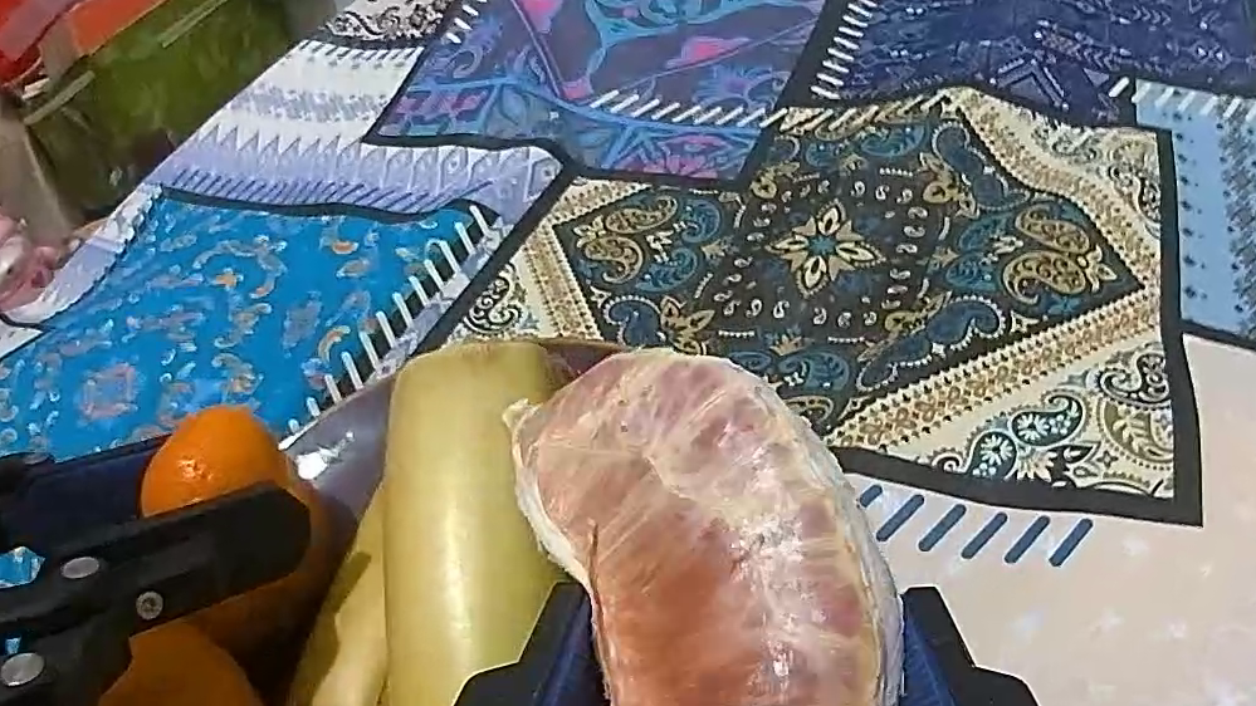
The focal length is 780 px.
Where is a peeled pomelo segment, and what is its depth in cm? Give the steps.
Position in the image: (713, 532)
Opposite edges: (611, 703), (898, 627)
Span in pixels = √((898 - 611)² + (703 - 627)²) = 297 px
Physical span ≈ 4.2 cm
Depth = focal length × physical span / span in pixels = 780 × 4.2 / 297 = 11.0 cm
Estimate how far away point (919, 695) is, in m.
0.098
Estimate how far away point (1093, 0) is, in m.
0.286
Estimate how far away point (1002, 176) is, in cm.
25.0
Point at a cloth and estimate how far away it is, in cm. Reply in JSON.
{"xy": [1119, 248], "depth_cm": 22.4}
